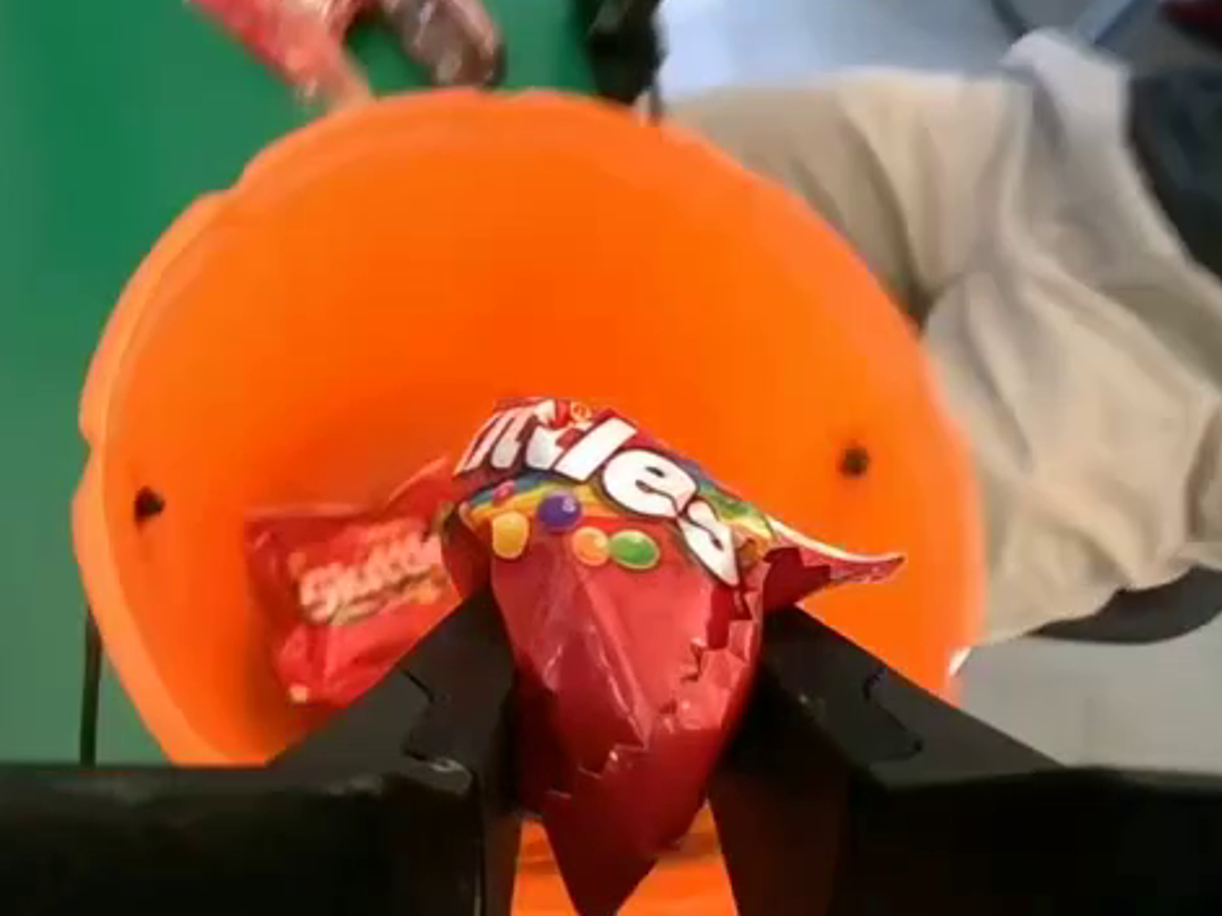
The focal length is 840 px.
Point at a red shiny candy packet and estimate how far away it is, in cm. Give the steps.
Pixel: (644, 566)
Edges: (459, 510), (731, 727)
Apparent span = √((731 − 459)² + (727 − 510)²) = 348 px
Real span ≈ 3.6 cm
Depth = focal length × real span ÷ apparent span = 840 × 3.6 ÷ 348 = 8.7 cm
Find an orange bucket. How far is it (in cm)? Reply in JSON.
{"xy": [473, 250], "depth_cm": 22.2}
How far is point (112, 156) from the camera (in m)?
0.325
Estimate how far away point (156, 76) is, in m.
0.348
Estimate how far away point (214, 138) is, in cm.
34.1
